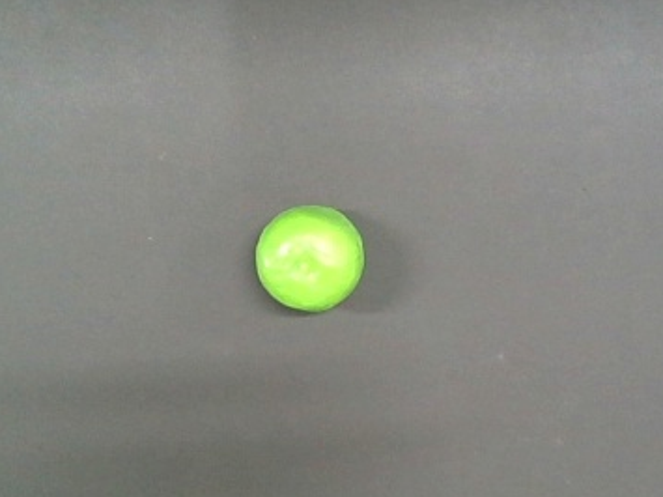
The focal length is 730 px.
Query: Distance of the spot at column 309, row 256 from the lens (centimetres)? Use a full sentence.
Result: In this image, the depth of the spot at column 309, row 256 is roughly 50.3 cm.
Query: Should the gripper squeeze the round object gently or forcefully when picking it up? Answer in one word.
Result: Gently
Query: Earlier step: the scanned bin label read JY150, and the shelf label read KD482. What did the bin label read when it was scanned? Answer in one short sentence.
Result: The bin label read JY150.
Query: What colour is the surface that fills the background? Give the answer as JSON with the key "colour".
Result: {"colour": "grey"}
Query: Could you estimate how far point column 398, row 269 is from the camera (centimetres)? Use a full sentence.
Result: As far as I can tell, point column 398, row 269 is 56.7 cm from the camera.
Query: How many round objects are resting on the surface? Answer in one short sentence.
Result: There is one round object.
